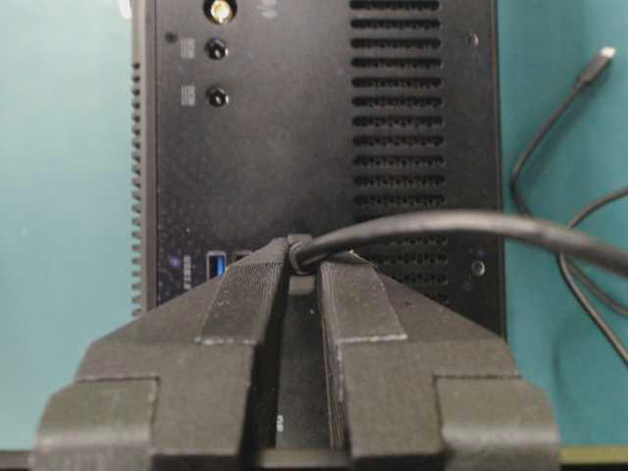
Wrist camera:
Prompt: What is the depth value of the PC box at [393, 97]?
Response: From the viewpoint of this photo, the PC box at [393, 97] is 7.7 inches away.

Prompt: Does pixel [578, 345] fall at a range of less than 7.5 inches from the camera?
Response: No.

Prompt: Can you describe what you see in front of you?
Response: A black electronic device with ports and rows of vent slots lies on a teal surface. My dark gripper fingers are over it, with a dark cable at their tips running off to the right. More of a dark cable, with a small plug on its end, lies on the surface to the right of the device.

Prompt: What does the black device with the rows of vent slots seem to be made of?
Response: Metal, or possibly hard plastic

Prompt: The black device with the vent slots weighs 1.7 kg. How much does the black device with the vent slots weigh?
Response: The black device weighs 1.7 kg.

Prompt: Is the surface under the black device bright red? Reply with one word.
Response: No

